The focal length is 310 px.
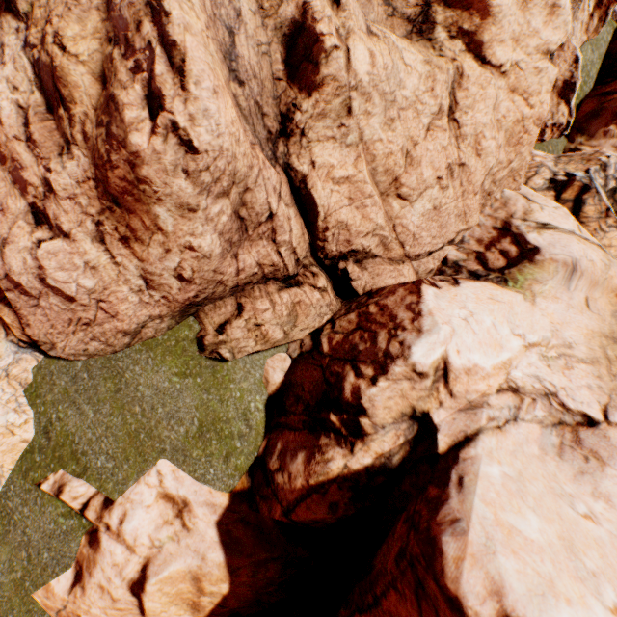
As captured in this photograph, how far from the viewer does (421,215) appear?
277 inches

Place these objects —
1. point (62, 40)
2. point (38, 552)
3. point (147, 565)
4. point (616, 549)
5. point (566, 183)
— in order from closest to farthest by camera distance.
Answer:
1. point (616, 549)
2. point (62, 40)
3. point (147, 565)
4. point (38, 552)
5. point (566, 183)

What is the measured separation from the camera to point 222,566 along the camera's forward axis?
19.1 ft

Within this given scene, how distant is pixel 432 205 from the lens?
7004 mm

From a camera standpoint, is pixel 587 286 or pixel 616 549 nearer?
pixel 616 549

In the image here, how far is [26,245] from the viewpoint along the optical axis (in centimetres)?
559

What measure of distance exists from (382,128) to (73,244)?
6.18 metres

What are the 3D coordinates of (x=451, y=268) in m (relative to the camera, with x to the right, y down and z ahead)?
(3.44, -0.96, 7.42)

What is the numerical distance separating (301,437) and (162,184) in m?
4.98

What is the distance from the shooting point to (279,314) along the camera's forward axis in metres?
6.60

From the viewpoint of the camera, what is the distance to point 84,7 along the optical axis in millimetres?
4812

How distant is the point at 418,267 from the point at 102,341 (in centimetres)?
729

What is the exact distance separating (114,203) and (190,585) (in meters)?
6.99

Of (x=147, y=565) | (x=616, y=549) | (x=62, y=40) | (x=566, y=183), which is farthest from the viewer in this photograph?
(x=566, y=183)

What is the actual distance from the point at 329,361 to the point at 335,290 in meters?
2.08

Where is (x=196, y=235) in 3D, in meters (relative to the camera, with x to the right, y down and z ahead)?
(-1.95, -1.26, 5.34)

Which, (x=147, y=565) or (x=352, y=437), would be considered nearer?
(x=352, y=437)

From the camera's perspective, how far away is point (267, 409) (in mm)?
6699

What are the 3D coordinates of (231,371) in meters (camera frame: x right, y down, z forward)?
(-1.65, 1.36, 6.66)

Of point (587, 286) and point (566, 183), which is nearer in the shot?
point (587, 286)

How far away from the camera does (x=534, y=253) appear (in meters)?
6.69

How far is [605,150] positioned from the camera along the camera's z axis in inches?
340

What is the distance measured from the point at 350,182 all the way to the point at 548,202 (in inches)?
212
